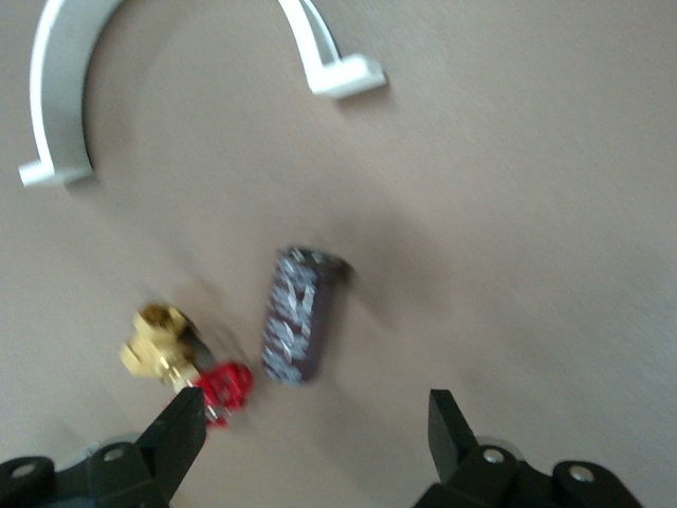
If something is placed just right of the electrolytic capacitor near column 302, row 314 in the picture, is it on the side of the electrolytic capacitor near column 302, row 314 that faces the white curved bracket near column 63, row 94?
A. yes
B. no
B
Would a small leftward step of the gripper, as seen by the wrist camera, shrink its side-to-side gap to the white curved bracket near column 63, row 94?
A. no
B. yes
B
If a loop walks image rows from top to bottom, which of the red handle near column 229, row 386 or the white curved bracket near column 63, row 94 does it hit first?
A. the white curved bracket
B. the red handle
A
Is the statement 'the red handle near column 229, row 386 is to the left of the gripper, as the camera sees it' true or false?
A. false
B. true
B
